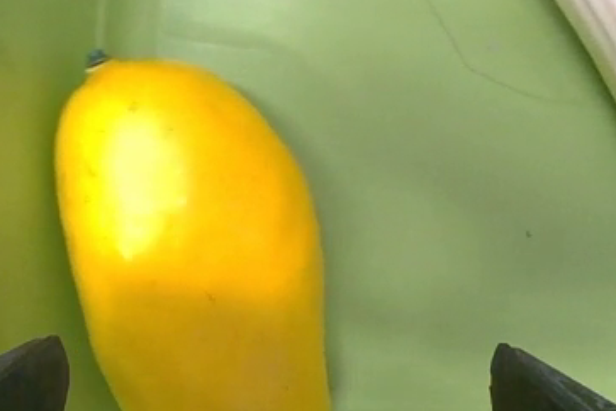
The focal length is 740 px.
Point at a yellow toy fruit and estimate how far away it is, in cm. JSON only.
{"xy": [192, 270], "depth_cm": 16.6}
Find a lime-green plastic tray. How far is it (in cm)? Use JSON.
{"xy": [440, 167], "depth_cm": 21.9}
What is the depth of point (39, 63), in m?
0.16
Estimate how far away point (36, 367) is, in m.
0.13
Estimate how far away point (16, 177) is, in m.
0.16
